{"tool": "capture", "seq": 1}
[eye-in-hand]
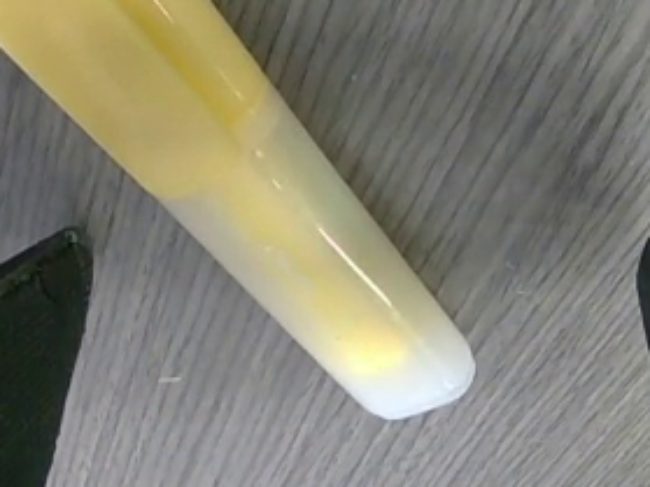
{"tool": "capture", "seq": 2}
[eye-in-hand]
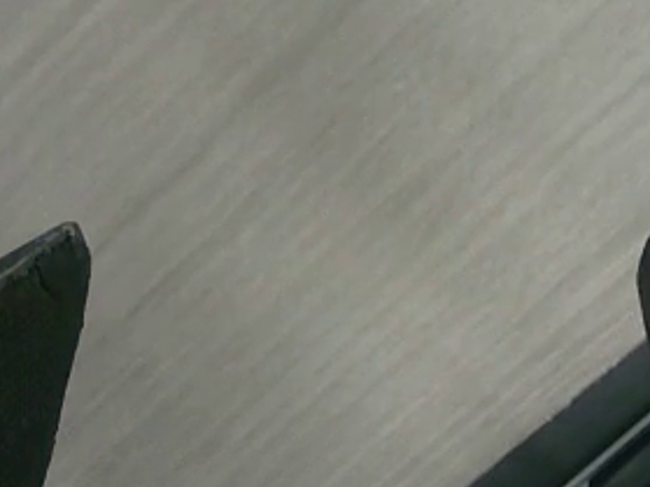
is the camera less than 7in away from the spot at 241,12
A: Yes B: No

B

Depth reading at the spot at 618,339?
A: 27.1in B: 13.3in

B

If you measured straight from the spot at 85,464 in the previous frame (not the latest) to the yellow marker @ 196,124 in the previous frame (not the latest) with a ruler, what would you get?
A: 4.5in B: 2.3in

A

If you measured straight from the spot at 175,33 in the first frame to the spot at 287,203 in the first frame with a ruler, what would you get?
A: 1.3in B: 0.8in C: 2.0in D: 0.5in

A

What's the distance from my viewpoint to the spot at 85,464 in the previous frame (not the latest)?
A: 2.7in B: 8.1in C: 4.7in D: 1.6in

B

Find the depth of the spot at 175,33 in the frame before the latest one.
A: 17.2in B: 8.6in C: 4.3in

C

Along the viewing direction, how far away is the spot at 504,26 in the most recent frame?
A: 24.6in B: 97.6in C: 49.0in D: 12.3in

D

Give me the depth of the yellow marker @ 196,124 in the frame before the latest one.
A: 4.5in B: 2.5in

A

